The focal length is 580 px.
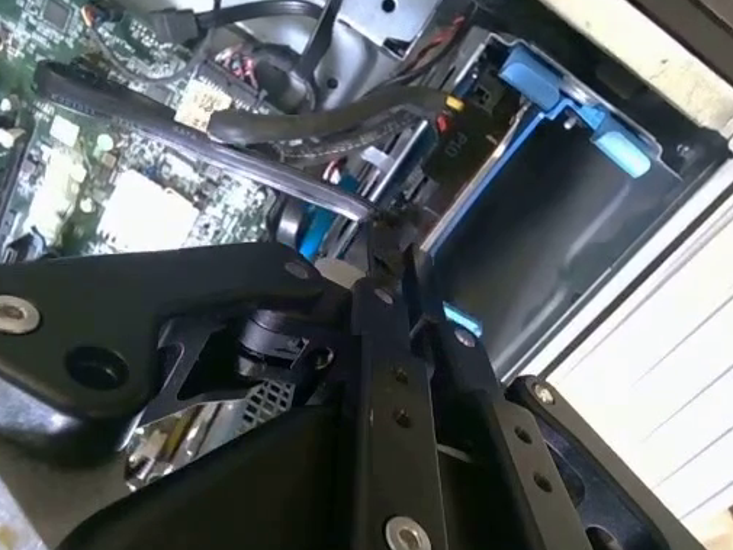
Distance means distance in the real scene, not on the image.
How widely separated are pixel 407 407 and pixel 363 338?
0.02m

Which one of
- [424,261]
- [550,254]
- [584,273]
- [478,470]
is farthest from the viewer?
[550,254]

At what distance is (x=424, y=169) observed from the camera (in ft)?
0.54

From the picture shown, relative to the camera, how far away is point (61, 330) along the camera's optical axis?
71 millimetres

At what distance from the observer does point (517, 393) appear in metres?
0.11

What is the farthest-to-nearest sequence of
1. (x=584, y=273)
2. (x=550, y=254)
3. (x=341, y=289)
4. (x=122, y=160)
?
(x=122, y=160) → (x=550, y=254) → (x=584, y=273) → (x=341, y=289)

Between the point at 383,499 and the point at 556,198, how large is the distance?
0.19 metres

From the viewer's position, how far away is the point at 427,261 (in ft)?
0.49

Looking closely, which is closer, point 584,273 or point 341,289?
point 341,289

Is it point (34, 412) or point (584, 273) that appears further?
point (584, 273)

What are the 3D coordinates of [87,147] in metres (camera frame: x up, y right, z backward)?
(0.069, -0.151, -0.311)

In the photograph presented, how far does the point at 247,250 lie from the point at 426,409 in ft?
0.15

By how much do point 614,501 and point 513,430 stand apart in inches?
0.92

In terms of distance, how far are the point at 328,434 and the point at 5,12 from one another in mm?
306

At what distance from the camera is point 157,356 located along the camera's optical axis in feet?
0.25

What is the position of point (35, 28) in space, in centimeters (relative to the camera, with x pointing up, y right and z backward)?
(12.3, -16.5, -28.7)

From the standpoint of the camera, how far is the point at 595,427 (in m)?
0.39

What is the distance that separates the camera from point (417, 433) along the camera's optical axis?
0.266 ft

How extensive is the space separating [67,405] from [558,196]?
0.21 m

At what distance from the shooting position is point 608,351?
1.200ft

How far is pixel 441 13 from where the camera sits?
0.651ft

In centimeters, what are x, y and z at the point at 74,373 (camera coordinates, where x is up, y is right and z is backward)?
(-1.2, -3.5, -6.8)

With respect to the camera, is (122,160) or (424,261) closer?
(424,261)
